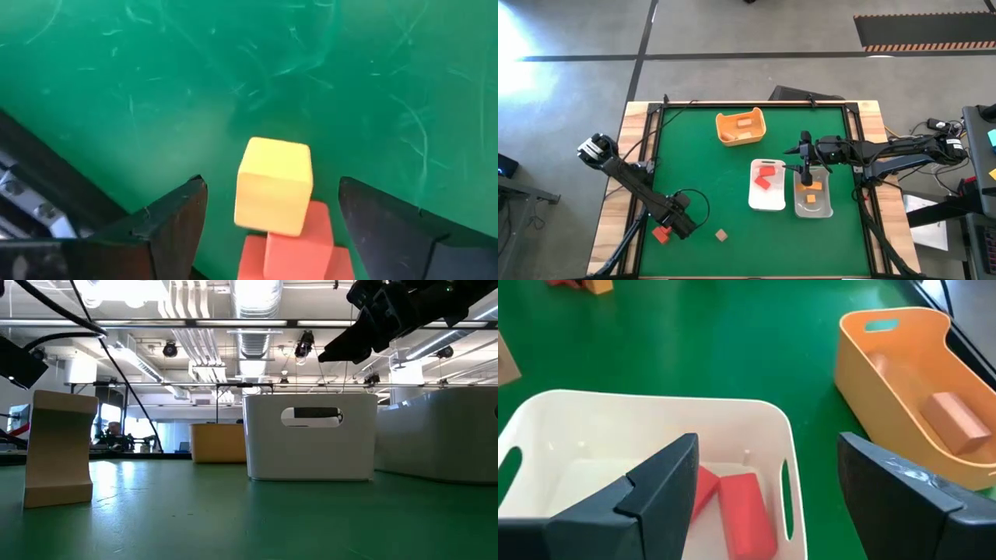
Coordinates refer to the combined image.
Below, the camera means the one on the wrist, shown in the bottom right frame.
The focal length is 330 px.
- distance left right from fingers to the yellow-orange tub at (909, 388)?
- My estimate is 185 millimetres to the right.
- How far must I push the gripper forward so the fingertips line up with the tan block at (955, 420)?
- Around 201 millimetres forward.
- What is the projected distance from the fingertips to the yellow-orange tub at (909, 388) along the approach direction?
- Roughly 274 millimetres ahead of the tips.
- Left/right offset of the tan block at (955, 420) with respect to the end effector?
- 199 millimetres to the right to line up with the tan block at (955, 420).
